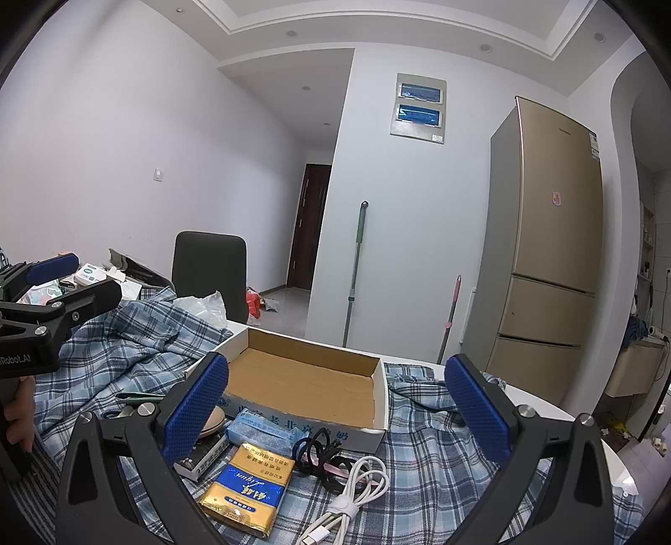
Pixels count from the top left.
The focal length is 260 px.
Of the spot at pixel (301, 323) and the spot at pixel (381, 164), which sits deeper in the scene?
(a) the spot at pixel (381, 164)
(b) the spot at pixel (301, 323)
b
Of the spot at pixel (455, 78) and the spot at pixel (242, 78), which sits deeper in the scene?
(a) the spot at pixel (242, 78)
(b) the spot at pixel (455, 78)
a
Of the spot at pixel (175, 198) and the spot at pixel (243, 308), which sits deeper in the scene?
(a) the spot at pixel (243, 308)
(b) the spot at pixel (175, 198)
b
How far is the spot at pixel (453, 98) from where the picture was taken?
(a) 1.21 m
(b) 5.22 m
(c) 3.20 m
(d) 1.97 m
a
